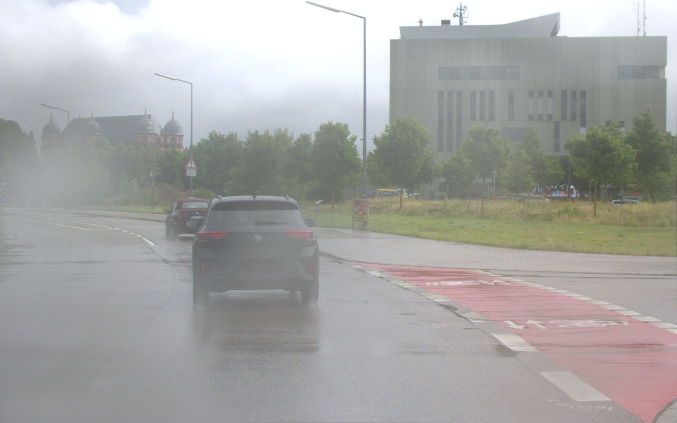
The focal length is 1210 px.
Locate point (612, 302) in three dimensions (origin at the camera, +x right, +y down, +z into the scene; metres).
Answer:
(3.84, 1.32, 16.79)

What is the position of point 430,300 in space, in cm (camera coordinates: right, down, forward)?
(140, 138, 1794)

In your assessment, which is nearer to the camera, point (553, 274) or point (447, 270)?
point (553, 274)

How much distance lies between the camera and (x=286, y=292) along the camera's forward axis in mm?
16032

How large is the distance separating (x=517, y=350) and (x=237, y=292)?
501 cm

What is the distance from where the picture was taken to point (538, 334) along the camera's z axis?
1316cm

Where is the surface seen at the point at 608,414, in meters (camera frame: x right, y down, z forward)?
(1.88, 1.42, 8.35)

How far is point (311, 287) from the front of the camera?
1605 centimetres

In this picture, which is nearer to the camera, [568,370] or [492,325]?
[568,370]

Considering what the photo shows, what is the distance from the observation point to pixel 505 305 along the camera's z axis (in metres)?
16.7

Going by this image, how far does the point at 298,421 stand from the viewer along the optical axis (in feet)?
27.1

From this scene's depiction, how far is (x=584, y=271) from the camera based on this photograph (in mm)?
23245

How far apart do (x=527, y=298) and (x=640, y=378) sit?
7.67 metres

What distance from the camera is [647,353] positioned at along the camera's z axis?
37.9 feet

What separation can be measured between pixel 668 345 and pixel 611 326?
1412 mm

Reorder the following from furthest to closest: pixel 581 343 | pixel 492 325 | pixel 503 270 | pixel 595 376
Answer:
1. pixel 503 270
2. pixel 492 325
3. pixel 581 343
4. pixel 595 376

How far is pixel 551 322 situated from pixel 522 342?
195 cm

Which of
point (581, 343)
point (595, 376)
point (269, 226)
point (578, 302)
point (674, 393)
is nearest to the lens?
point (674, 393)

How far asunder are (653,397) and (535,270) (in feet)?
50.4

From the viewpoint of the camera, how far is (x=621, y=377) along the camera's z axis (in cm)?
1008

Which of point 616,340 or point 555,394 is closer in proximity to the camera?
point 555,394

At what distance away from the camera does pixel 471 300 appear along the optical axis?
1746cm

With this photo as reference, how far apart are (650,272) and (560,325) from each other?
10247 mm
